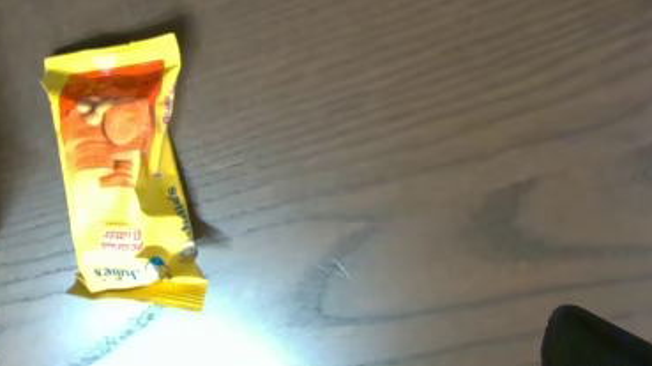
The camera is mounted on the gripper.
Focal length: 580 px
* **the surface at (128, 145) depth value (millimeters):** 231
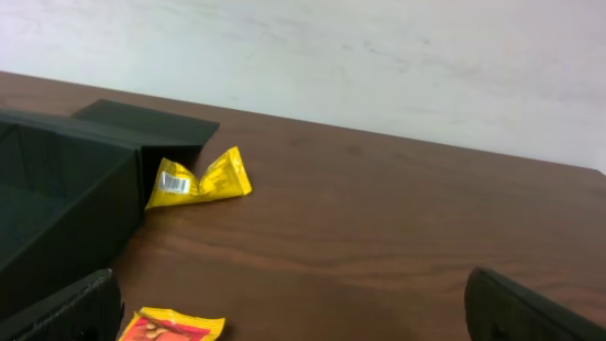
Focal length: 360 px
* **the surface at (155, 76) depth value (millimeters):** 603
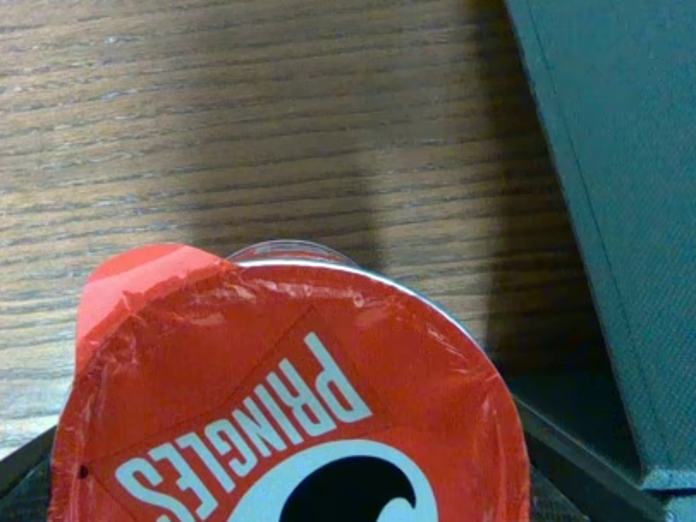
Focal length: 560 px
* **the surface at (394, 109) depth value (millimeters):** 175
